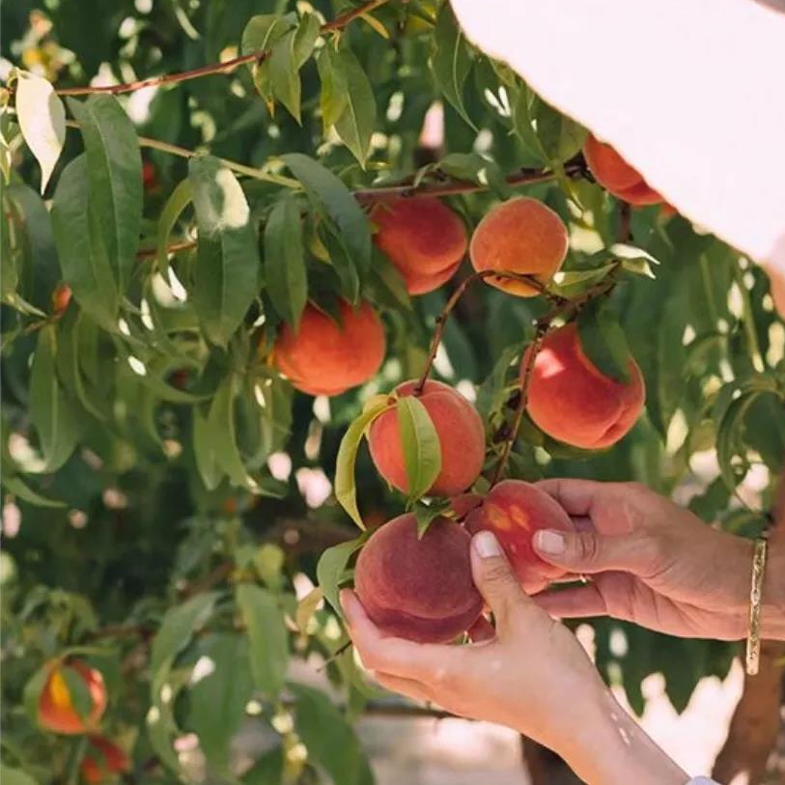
Operator: How far back from the lens is the green leaf located at (x=111, y=180)? I need it in centimetres.
Robot: 133
Operator: What's the camera depth reading for the gold bracelet located at (x=755, y=604)? I need it in centimetres.
Robot: 138
Operator: how wide would u say the ripe peach located at (x=418, y=579) is
I need it in centimetres.
Robot: 7
Operator: I want to know how far the ripe peach located at (x=418, y=579) is from the camera. I need it in centimetres.
Robot: 124
Operator: How long is the gold bracelet located at (x=755, y=604), measured along its longest visible side? I need it in centimetres.
Robot: 8
Operator: In three-dimensional space, how far apart are the gold bracelet located at (x=755, y=604) and the ripe peach located at (x=418, y=579)? I need it in centimetres.
Robot: 23
